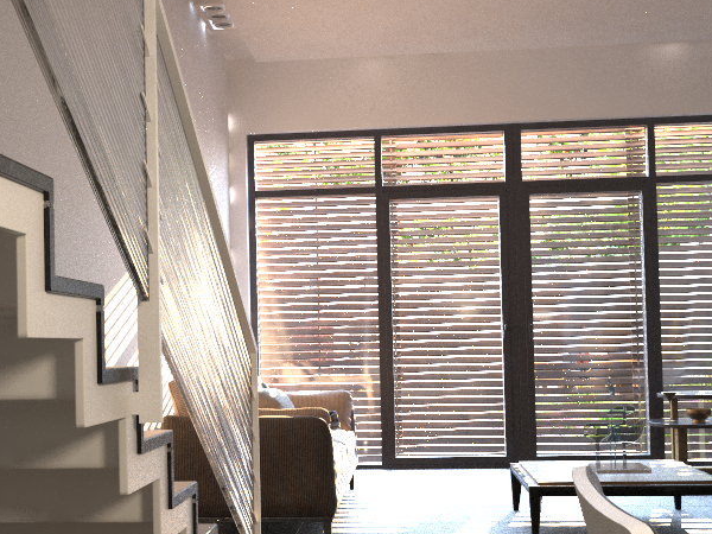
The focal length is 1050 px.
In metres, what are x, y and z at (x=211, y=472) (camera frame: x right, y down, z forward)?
(-0.77, 1.09, 5.51)

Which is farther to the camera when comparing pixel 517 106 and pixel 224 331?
pixel 517 106

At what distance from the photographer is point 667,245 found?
899cm

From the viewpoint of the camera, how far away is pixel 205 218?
2972 millimetres

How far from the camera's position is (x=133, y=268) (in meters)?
2.18

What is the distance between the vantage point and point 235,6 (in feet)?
24.0

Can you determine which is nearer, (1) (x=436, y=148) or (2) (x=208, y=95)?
(2) (x=208, y=95)

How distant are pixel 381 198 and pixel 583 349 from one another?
6.99 ft

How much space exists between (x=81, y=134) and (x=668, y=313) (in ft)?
25.5

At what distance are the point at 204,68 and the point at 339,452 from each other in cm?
340

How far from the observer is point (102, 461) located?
2312 mm

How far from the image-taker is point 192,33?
766cm

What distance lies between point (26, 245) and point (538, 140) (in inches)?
306

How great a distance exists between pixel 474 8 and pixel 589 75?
177 centimetres

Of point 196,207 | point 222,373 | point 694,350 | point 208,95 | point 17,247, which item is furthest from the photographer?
point 694,350

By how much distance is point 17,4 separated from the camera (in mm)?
1595

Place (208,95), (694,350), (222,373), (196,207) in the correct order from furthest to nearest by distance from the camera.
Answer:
(694,350)
(208,95)
(222,373)
(196,207)

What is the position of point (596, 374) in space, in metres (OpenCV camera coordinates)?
(2.02, 0.91, 8.94)

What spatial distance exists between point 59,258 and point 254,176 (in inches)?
184

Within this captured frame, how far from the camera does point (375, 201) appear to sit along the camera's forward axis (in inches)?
360

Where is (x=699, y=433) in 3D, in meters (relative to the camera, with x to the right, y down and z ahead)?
(2.86, 1.39, 8.86)

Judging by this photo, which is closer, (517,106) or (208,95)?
(208,95)

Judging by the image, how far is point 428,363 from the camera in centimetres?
902
